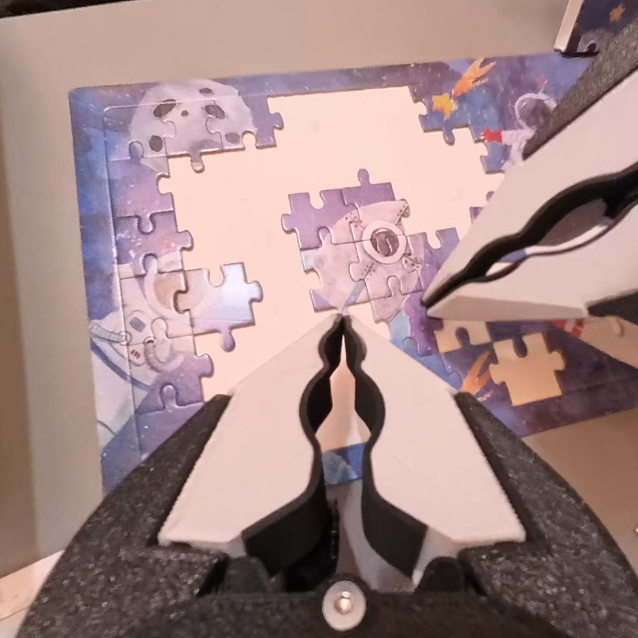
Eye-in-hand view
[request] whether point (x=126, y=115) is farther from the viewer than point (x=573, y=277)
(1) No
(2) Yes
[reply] 2
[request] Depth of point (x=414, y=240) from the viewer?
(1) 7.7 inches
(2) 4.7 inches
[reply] 1
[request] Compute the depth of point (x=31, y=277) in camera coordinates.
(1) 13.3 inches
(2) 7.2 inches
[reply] 2
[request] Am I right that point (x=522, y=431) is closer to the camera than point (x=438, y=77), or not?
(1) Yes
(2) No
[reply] 1
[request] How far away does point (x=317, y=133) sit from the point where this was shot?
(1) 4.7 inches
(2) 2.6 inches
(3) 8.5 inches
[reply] 3
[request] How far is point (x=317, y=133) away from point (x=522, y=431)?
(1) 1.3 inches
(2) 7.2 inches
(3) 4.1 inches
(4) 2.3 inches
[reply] 2
